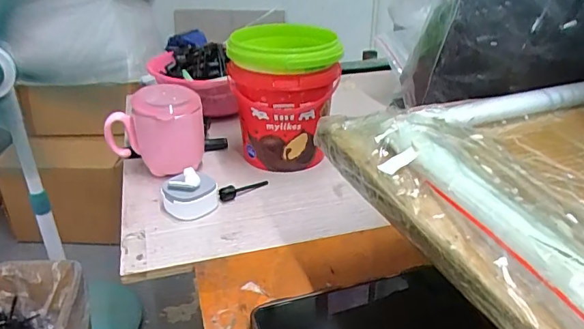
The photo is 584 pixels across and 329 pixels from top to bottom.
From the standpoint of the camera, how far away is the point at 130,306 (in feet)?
4.269

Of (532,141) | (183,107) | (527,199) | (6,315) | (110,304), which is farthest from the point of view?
(110,304)

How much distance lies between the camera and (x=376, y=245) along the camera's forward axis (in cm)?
43.4

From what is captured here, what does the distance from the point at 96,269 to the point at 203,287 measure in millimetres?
1345

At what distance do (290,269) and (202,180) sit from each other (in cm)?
14.2

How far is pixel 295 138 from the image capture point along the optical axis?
0.540 meters

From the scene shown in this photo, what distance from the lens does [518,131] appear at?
335mm

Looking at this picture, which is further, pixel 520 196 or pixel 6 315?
pixel 6 315

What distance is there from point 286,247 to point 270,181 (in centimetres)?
12.1

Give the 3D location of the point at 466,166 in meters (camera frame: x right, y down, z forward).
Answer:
(0.100, 0.001, 0.265)

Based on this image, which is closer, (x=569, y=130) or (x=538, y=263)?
(x=538, y=263)

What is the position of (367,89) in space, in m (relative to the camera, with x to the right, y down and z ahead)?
(0.142, -0.140, 0.868)

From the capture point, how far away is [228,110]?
69.2 centimetres

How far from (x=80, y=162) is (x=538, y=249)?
1746 millimetres

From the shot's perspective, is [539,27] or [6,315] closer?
[539,27]

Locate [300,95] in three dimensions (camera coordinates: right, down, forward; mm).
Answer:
(9, -77, 511)

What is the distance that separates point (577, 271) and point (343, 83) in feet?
2.234

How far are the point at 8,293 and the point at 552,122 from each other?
88.9 cm

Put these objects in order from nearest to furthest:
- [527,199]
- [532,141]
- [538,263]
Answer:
[538,263] < [527,199] < [532,141]

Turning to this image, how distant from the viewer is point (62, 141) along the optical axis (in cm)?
167.4

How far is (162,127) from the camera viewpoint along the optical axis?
20.17 inches

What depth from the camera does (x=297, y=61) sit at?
48.8cm

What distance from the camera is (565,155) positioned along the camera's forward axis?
305 mm
